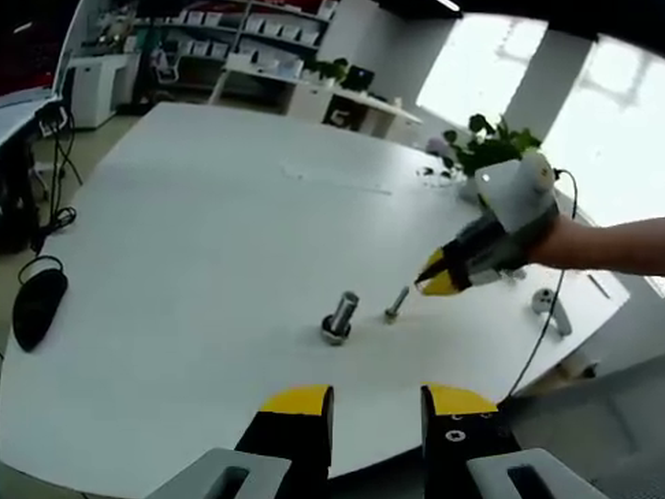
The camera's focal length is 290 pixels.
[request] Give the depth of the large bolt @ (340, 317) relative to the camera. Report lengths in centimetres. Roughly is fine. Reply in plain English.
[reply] The camera is separated from the large bolt @ (340, 317) by 31 centimetres.
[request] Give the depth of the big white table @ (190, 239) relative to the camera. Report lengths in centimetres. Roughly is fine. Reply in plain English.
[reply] The camera is separated from the big white table @ (190, 239) by 39 centimetres.
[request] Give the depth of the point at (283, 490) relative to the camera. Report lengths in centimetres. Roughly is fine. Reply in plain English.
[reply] The camera is separated from the point at (283, 490) by 5 centimetres.
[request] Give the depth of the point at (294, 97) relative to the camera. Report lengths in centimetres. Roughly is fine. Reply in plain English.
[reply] The camera is separated from the point at (294, 97) by 268 centimetres.
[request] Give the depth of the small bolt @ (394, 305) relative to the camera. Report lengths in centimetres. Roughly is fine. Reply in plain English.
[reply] The camera is separated from the small bolt @ (394, 305) by 38 centimetres.
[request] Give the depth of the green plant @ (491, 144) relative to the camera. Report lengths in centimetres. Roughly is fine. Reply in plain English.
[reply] The camera is separated from the green plant @ (491, 144) by 89 centimetres.
